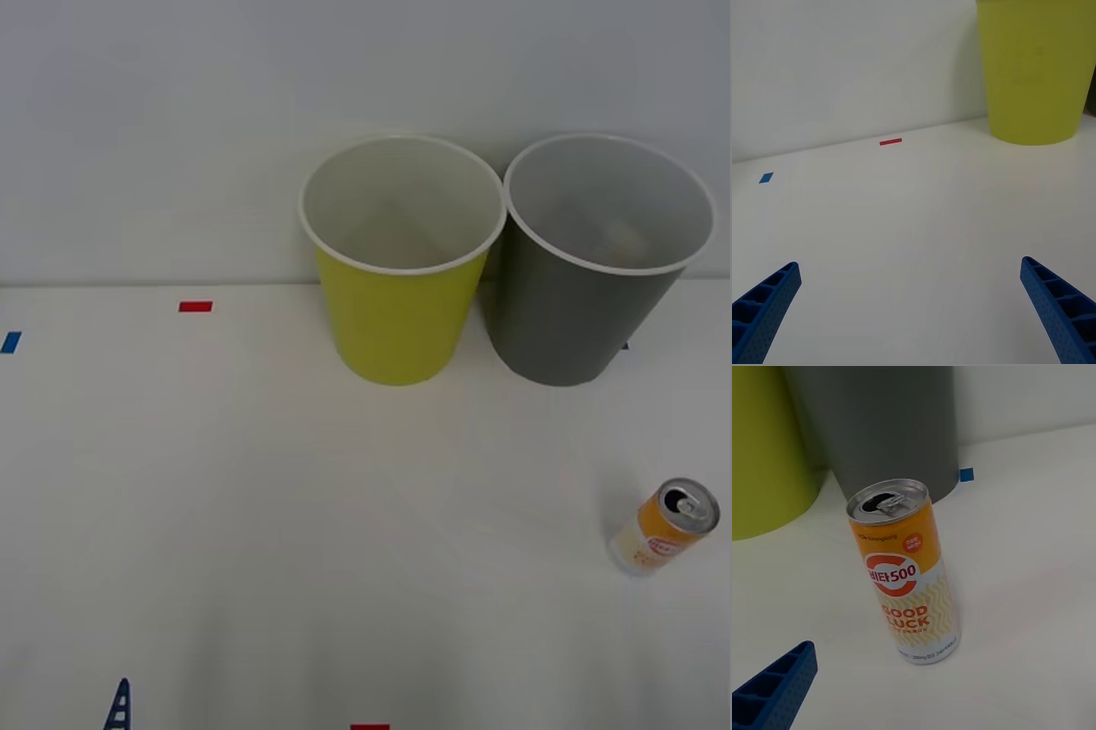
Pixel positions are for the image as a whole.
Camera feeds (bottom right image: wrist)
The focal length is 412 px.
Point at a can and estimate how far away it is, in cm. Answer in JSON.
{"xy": [906, 573], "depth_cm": 25.6}
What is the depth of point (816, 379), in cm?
40.1
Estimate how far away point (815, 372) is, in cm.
39.5
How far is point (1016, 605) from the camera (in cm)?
34.8
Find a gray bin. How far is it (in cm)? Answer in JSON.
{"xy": [875, 395], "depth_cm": 41.1}
